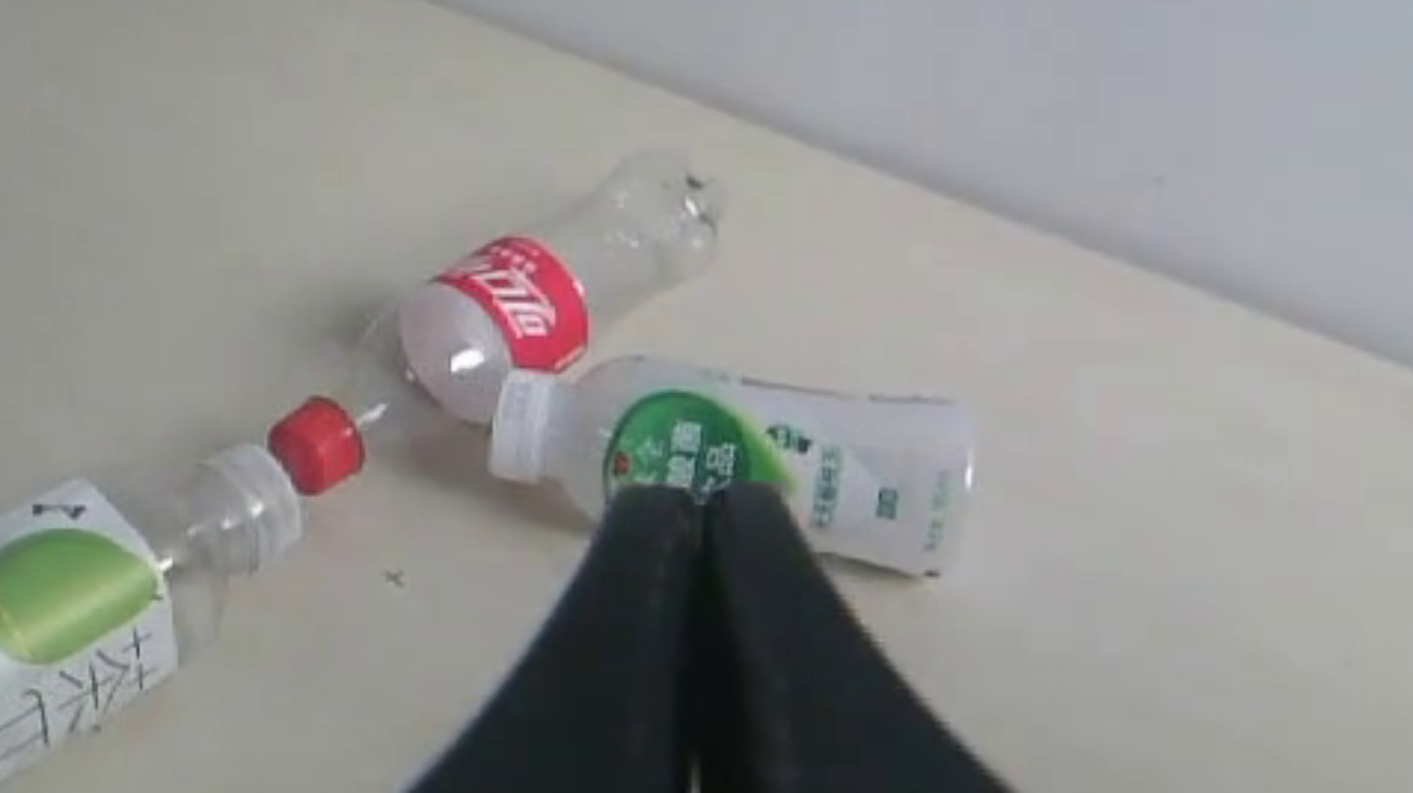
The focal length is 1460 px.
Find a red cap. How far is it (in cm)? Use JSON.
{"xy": [316, 438], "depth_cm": 51.8}
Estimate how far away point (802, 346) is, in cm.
64.6
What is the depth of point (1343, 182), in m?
0.656
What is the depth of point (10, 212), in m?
0.679
